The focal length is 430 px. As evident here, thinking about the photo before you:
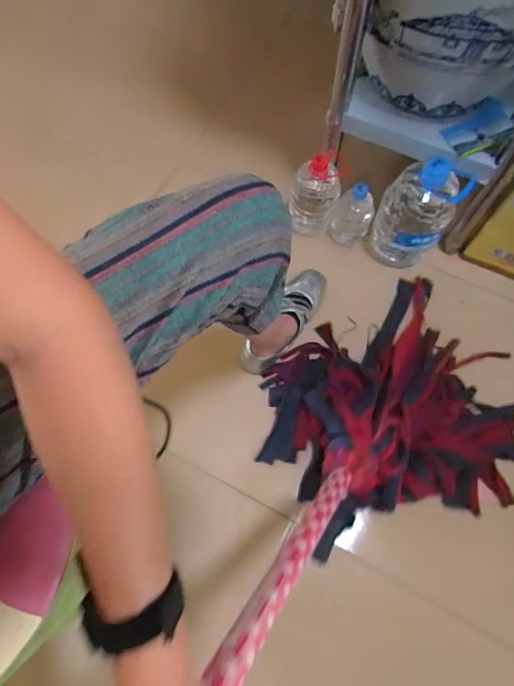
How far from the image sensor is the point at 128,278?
1.147ft

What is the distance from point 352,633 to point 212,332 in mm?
607

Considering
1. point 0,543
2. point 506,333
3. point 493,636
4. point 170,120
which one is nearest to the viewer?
point 0,543

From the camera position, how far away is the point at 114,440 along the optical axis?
0.260m

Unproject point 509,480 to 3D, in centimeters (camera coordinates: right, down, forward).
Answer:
(46.2, 25.3, 78.7)

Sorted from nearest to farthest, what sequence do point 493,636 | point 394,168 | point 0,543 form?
point 0,543 < point 493,636 < point 394,168

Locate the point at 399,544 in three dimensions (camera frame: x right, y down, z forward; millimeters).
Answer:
(261, 371, 789)

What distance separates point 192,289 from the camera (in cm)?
36.0

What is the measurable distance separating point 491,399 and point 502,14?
0.639m

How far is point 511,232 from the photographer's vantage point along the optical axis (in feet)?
2.877

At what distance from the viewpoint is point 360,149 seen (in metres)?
1.044

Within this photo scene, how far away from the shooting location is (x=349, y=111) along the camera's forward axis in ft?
2.727

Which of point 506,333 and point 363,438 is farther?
point 506,333

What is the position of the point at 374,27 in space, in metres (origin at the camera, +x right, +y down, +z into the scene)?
(0.199, -0.536, 0.729)

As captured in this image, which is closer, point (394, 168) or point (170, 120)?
point (394, 168)

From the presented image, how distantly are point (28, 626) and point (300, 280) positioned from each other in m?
0.708

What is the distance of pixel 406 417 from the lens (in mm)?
773

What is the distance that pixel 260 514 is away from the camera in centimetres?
76.8

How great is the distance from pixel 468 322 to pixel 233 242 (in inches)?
29.43

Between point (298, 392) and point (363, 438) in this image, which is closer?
point (363, 438)

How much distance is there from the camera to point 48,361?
0.784 ft

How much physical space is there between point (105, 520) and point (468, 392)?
2.548 ft

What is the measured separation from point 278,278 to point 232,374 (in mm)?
463
